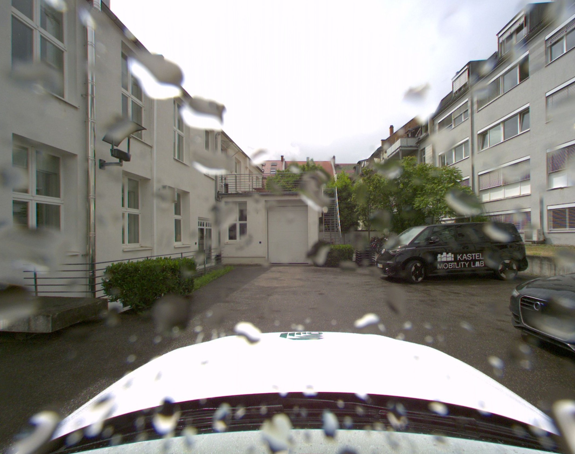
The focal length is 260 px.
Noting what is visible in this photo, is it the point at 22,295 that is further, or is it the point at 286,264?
the point at 286,264

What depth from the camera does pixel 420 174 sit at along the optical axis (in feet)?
69.1

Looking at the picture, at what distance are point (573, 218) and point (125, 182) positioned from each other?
1993cm

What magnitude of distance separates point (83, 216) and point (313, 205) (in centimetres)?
1033

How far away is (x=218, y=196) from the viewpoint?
50.6 feet

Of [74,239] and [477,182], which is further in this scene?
[477,182]

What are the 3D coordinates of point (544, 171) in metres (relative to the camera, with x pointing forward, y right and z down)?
(14.09, 14.22, -3.03)

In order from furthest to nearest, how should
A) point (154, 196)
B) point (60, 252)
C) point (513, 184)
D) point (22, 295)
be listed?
1. point (513, 184)
2. point (154, 196)
3. point (60, 252)
4. point (22, 295)

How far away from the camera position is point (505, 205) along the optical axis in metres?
16.7

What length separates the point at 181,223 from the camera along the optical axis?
40.3 feet

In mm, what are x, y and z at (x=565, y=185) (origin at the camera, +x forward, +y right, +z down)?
(13118, 14380, -2125)

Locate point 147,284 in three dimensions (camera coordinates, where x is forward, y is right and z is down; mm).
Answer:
(5115, -2661, 1091)

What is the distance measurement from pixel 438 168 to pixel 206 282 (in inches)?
839

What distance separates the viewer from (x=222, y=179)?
1757 centimetres

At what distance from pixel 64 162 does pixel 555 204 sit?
68.6 feet

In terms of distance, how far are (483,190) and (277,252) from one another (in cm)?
1599

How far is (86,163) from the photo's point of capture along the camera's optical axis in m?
7.00

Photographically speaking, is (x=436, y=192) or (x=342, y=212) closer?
(x=436, y=192)

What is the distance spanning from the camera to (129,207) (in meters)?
9.44

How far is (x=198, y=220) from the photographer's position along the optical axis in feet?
43.0

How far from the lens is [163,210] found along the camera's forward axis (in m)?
10.3

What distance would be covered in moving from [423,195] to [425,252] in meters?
12.4

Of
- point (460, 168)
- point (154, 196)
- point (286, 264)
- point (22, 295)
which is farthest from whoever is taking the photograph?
point (460, 168)
